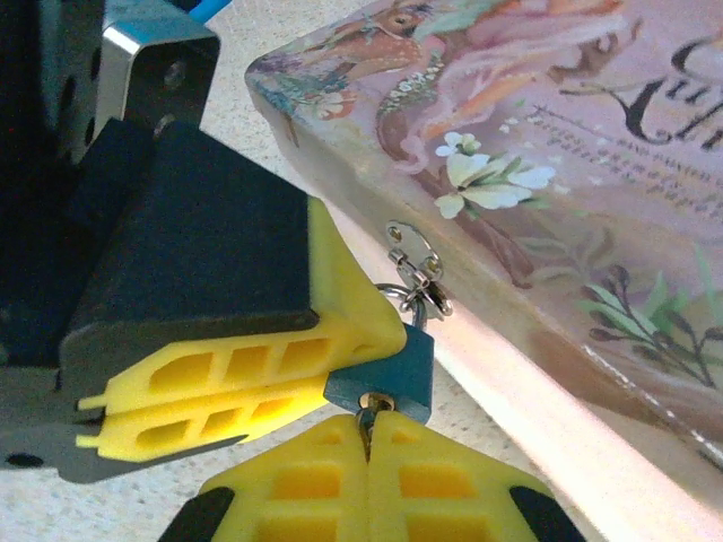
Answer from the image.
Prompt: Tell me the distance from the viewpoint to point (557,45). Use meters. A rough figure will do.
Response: Roughly 0.15 meters.

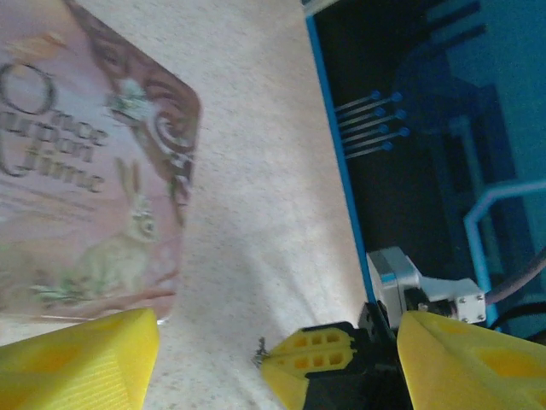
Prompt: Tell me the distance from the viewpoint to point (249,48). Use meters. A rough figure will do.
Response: Roughly 0.50 meters.

